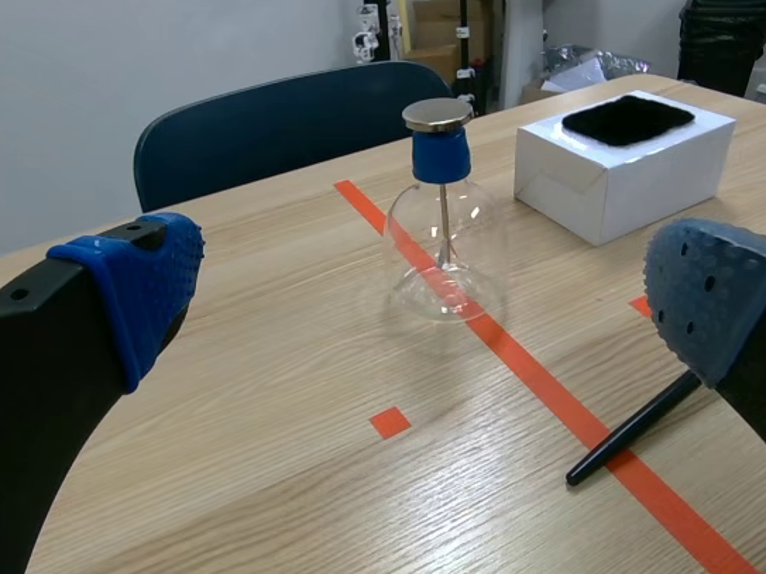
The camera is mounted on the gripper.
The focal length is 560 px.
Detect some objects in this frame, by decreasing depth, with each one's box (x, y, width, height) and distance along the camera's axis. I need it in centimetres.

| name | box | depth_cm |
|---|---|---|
| cardboard box | [413, 0, 79, 61] | 250.1 |
| cardboard box | [519, 79, 41, 25] | 240.1 |
| dark blue chair | [134, 62, 317, 150] | 67.5 |
| white box | [515, 90, 220, 155] | 45.4 |
| clear glass bottle | [384, 99, 122, 223] | 38.1 |
| black stick | [566, 371, 135, 116] | 31.2 |

